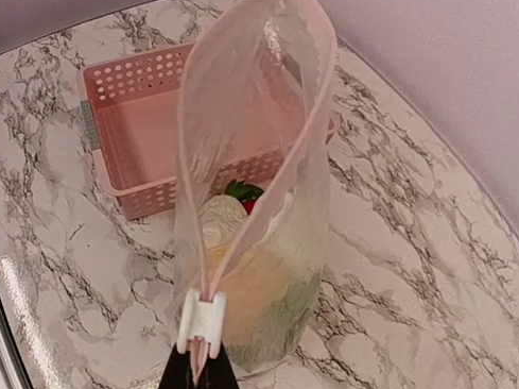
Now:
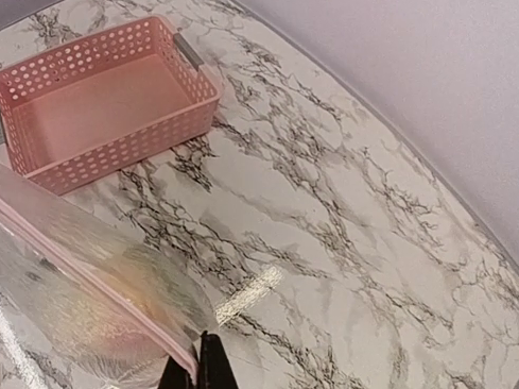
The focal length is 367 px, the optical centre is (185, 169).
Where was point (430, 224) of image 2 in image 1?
[506, 279]
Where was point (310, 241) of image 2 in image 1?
[404, 288]
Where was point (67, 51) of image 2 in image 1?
[168, 56]
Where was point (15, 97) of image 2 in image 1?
[102, 97]
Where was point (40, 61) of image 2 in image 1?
[138, 62]
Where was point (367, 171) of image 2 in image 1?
[455, 221]
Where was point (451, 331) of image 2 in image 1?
[515, 385]
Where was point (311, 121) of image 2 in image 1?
[406, 164]
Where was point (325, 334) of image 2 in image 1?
[410, 383]
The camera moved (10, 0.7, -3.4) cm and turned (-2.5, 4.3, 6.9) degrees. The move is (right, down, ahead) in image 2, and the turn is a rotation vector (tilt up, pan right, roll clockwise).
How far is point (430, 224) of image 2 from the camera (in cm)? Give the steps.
Same point in image 1: (506, 279)
Lens distortion: too large to triangulate
Depth by eye: about 46.4 cm
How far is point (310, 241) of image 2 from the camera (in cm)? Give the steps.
Same point in image 1: (404, 288)
Lens distortion: too large to triangulate
Depth by eye: about 45.4 cm
